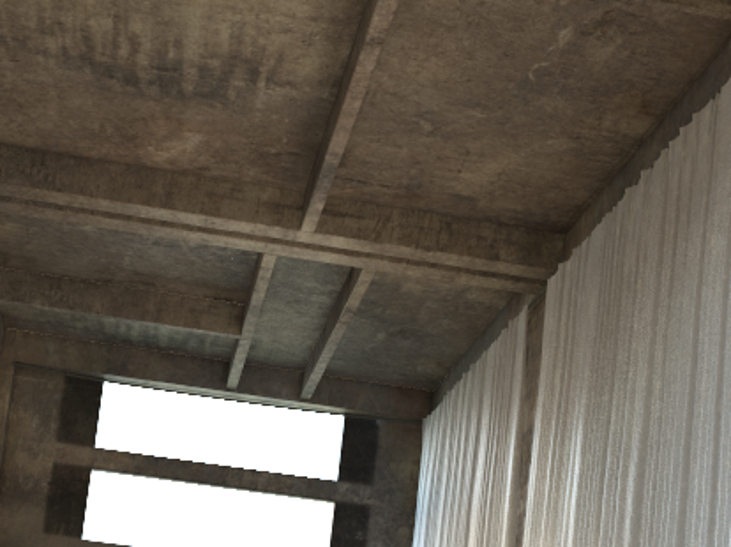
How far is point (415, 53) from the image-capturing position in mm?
17232

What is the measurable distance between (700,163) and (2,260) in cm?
1334

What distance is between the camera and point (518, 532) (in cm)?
2143

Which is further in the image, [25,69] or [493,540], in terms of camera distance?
[493,540]

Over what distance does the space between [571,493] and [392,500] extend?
38.5 feet

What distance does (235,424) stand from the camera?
2309 inches

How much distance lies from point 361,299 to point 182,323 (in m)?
3.89

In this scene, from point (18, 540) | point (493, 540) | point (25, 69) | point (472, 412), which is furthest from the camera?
point (18, 540)

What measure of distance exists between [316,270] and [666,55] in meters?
8.80

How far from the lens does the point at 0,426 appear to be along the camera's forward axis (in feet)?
94.5

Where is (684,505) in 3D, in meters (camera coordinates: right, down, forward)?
(2.98, 2.16, 14.42)

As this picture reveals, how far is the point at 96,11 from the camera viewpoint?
674 inches

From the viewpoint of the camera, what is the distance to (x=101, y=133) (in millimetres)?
20153

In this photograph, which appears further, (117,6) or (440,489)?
(440,489)

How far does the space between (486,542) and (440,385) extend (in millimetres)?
7412

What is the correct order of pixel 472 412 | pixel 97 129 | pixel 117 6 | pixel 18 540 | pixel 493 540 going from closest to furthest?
1. pixel 117 6
2. pixel 97 129
3. pixel 493 540
4. pixel 472 412
5. pixel 18 540

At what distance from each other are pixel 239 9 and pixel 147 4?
97cm

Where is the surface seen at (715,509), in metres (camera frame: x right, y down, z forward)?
(3.12, 2.08, 13.70)

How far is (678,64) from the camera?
16.8m

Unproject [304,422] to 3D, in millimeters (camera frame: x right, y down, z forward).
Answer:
(-2316, 5656, 59060)

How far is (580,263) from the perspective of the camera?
65.4 feet

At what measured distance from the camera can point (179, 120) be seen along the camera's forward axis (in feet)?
64.1

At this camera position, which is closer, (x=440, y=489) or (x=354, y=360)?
(x=440, y=489)
